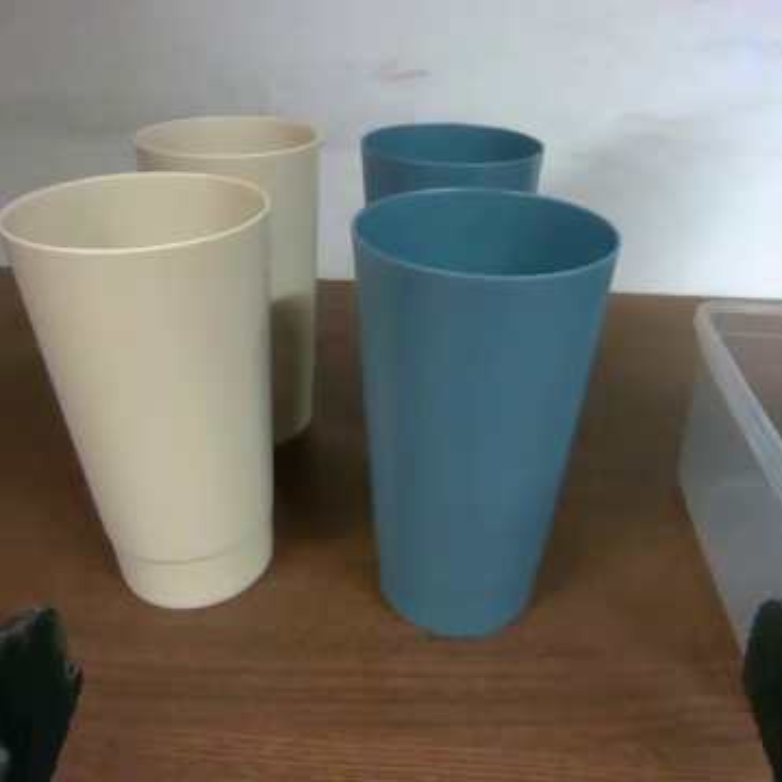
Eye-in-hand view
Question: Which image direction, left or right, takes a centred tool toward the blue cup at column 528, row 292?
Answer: right

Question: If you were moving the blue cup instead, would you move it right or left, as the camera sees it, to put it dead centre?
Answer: left

